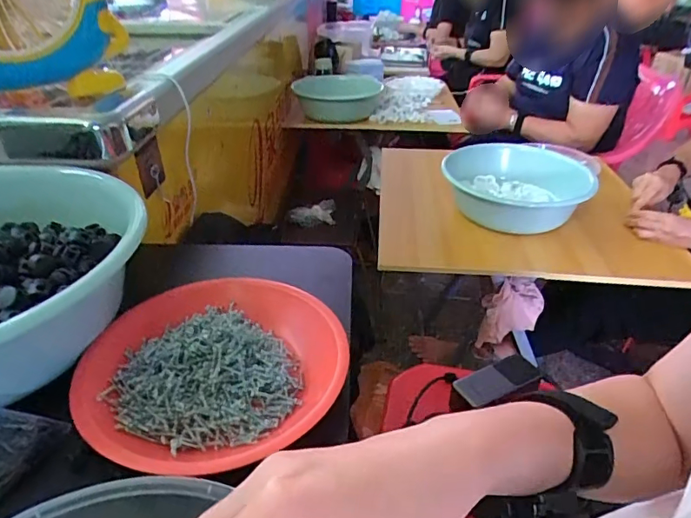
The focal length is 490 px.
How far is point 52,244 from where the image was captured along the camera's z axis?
1.274 ft

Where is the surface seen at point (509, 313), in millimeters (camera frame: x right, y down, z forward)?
(382, 126, 1136)

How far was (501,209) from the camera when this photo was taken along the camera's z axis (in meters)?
1.003

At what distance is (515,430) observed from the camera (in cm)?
24.1

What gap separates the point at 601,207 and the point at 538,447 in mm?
1316

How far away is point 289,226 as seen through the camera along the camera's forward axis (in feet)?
4.931

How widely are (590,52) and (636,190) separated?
1.976 ft

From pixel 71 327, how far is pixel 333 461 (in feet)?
0.931

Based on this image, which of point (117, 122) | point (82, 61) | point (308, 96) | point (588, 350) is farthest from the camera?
point (308, 96)

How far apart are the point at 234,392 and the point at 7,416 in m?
0.146

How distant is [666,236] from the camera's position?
1005 millimetres

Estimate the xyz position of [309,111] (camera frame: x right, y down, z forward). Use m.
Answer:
(-0.126, -0.521, 1.727)

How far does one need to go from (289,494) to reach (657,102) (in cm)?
201.9

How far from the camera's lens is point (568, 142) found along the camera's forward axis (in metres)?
1.576

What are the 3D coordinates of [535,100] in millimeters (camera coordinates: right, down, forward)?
(700, -583, 1797)

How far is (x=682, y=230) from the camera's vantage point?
997 millimetres

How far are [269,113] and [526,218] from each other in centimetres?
87.6

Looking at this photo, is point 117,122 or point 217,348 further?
point 117,122

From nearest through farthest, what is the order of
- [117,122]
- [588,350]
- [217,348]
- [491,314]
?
[217,348] → [117,122] → [491,314] → [588,350]

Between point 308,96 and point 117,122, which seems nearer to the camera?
point 117,122

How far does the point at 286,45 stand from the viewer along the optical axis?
6.607 ft

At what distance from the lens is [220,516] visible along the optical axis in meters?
0.199

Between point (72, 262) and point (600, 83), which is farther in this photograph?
point (600, 83)
